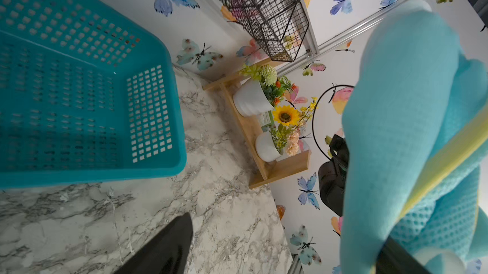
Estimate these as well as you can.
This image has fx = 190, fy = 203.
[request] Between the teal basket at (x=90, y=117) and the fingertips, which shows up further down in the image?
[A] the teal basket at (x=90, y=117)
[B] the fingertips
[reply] [B]
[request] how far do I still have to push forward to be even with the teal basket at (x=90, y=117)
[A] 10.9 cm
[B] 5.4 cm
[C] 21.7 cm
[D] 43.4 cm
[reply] [C]
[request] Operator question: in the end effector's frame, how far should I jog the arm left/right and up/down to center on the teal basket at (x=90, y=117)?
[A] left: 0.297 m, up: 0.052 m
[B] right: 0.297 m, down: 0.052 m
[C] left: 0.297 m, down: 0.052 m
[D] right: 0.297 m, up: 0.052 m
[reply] [C]
